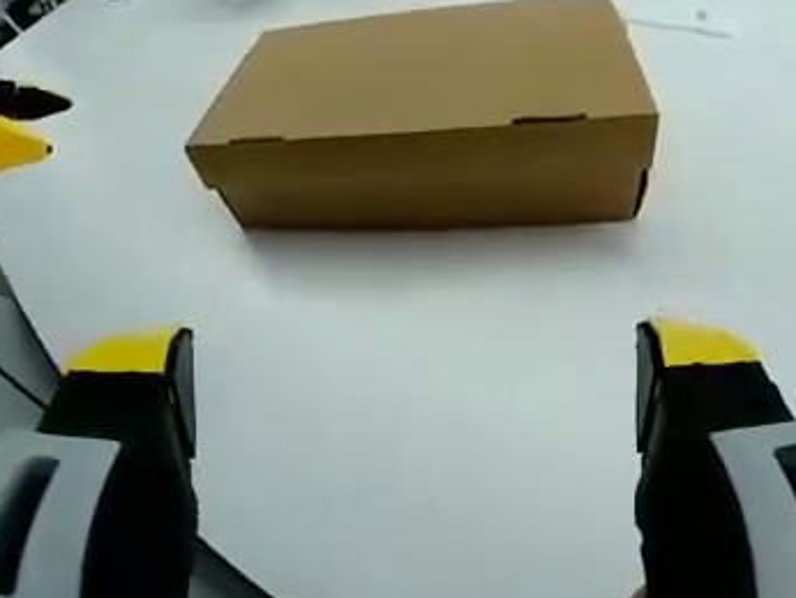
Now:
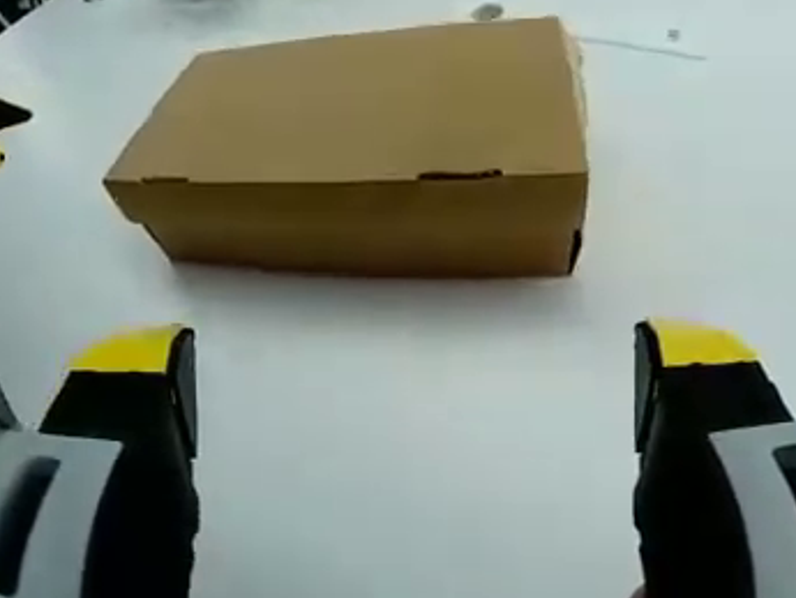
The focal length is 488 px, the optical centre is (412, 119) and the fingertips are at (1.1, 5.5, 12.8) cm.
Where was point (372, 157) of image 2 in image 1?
[455, 111]
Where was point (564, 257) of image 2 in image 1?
[630, 200]
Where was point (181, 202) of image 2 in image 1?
[263, 163]
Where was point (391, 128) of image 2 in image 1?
[474, 84]
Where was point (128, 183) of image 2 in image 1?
[212, 147]
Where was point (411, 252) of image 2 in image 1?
[488, 202]
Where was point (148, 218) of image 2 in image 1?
[226, 184]
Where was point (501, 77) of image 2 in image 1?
[562, 42]
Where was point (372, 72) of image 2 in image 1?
[447, 40]
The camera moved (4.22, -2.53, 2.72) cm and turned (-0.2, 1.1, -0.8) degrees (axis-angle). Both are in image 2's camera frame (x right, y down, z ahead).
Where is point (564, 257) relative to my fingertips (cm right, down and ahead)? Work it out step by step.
In image 1: (630, 200)
Lens distortion: large, but it mostly cancels out here
Without the rotation = (630, 200) rotated by (0.2, -1.1, 0.8) degrees = (618, 201)
Disparity in y = 201 - 257 = -56 px
Pixels from centre = 201 - 119 = 82 px
Depth = (focal length * move down - pixels from centre * move ahead) / disparity = (488 * (-2.53) - 82 * 2.72) / (-56) = (-1234.64 - 223.04) / (-56) = -1457.68 / (-56) = 26.0 cm
Right of the camera ≈ 8.6 cm
Down from the camera ≈ 7.8 cm
Offset = (right, down, depth) - fingertips = (8.6, 7.8, 26.0) - (1.1, 5.5, 12.8) = (7.5, 2.3, 13.2) cm
Is that point where the fingertips would close? no
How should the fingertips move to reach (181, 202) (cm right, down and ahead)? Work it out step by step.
In image 1: (263, 163)
Lens distortion: too large to triangulate
Depth by eye ≈ 27.2 cm
Right of the camera ≈ -14.2 cm
Down from the camera ≈ 5.1 cm
Offset = (right, down, depth) - fingertips = (-14.2, 5.1, 27.2) - (1.1, 5.5, 12.8) = (-15.3, -0.4, 14.4) cm
Is that point where the fingertips would close? no
